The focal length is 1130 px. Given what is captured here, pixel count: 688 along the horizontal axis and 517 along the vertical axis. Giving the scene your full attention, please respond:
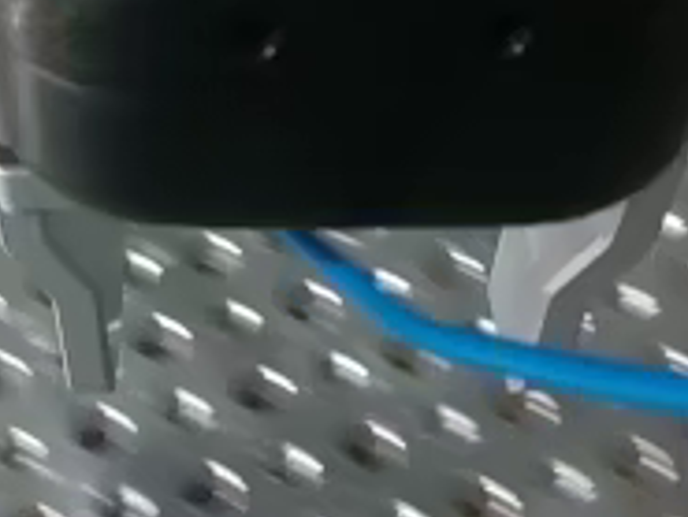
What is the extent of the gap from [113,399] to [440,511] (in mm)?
57

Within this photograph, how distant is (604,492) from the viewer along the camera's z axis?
7.50 inches

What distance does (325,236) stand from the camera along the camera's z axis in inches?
8.44

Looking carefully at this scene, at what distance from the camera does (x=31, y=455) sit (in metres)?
0.178

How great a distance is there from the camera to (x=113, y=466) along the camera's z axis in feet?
0.589

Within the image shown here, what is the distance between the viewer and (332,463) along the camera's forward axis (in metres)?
0.186

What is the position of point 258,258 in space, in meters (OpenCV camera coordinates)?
(-0.016, 0.000, 0.206)

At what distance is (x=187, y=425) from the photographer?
0.609 feet

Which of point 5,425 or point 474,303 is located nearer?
point 5,425

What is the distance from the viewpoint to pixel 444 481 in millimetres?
187

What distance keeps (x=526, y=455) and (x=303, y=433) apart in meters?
0.038

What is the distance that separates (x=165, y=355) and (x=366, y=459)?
3.9 cm

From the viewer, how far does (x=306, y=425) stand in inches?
7.43

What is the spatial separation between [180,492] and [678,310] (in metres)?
0.097

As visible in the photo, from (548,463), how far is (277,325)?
51 mm

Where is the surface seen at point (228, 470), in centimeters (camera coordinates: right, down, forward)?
(-1.9, 3.5, 18.2)

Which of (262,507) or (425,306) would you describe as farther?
(425,306)

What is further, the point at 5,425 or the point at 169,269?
the point at 169,269

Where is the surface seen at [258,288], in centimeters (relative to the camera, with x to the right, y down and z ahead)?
(-1.5, 0.5, 20.2)

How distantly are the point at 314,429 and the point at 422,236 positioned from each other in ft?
0.149

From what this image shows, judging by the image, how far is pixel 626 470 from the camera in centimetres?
19.4
